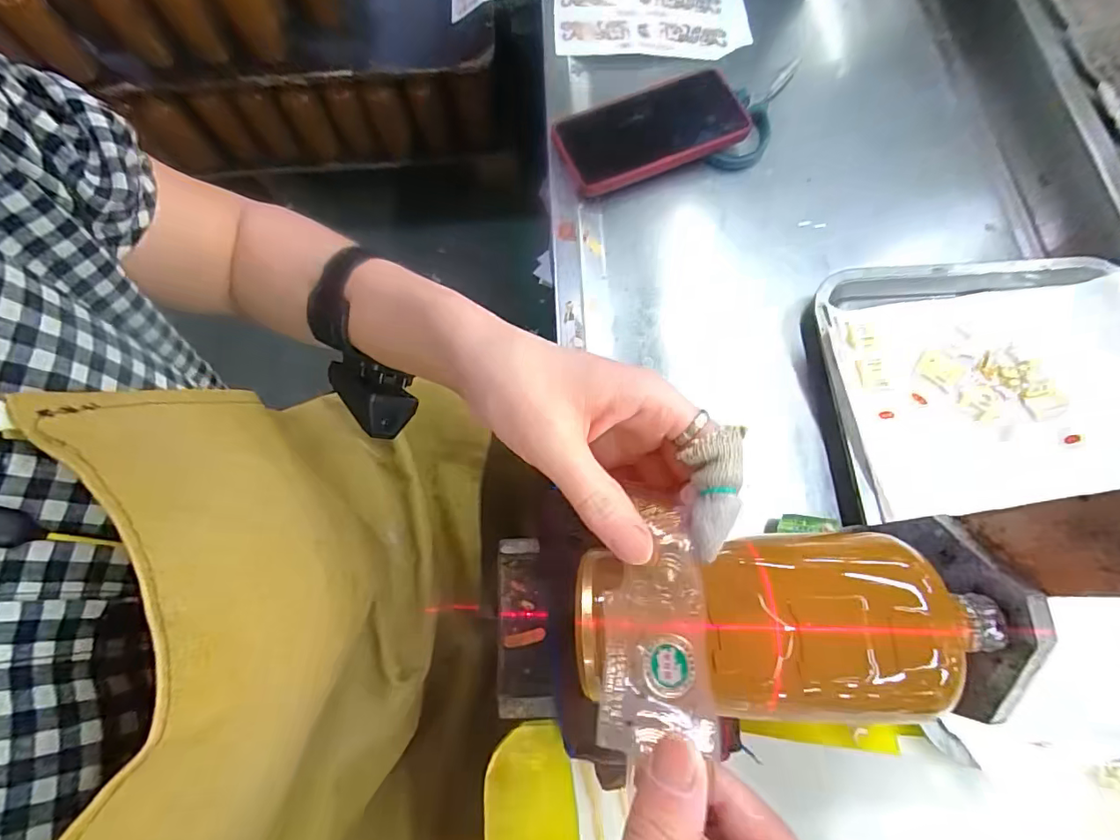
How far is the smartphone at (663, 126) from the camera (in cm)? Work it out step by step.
Opposite edges: (562, 164), (741, 101)
Actual size parallel to the image plane ≈ 17.1 cm
Size in pixels = √((741 - 562)² + (164 - 101)²) = 190 px
Focal length ≈ 490 px
Distance = focal length × actual size / size in pixels = 490 × 17.1 / 190 = 44.1 cm
